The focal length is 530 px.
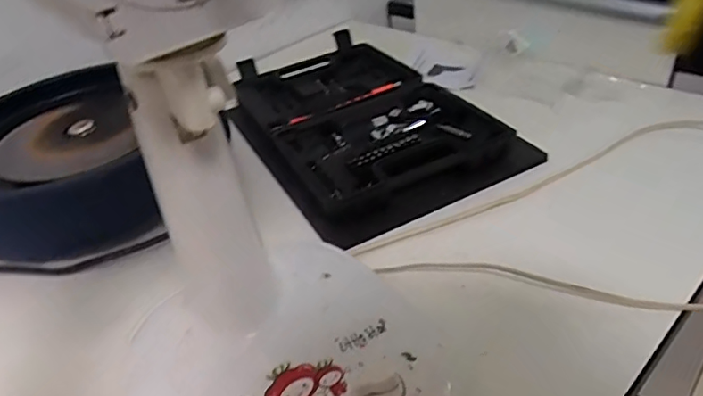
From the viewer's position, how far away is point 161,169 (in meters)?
0.292

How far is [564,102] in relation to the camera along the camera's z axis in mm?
629

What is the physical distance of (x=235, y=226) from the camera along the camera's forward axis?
0.321 m

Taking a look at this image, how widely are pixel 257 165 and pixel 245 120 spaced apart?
97mm

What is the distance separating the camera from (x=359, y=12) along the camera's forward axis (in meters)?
1.106

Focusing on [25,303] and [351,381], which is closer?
[351,381]

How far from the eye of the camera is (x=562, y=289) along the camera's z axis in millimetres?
406

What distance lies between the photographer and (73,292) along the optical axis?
0.459m

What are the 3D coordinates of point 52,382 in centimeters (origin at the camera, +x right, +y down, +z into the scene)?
(-22.1, 13.6, 39.1)

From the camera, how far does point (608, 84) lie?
625 millimetres

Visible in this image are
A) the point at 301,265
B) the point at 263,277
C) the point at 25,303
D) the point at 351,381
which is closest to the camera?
the point at 351,381

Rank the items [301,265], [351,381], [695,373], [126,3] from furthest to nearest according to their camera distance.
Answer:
[695,373] → [301,265] → [351,381] → [126,3]

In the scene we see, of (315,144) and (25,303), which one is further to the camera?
(315,144)

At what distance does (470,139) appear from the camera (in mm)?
555

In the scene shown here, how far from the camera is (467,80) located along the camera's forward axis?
723 millimetres

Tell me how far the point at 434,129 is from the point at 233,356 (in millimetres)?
343

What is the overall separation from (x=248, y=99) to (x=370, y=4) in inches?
19.45

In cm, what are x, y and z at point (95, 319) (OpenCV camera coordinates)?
(-20.6, 9.8, 42.6)

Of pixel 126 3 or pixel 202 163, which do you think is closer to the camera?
pixel 126 3

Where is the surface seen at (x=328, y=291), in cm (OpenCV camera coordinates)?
(-1.6, 6.7, 37.8)

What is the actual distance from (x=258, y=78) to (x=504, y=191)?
0.373m

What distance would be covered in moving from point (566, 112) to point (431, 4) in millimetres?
284

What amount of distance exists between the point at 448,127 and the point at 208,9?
1.355ft
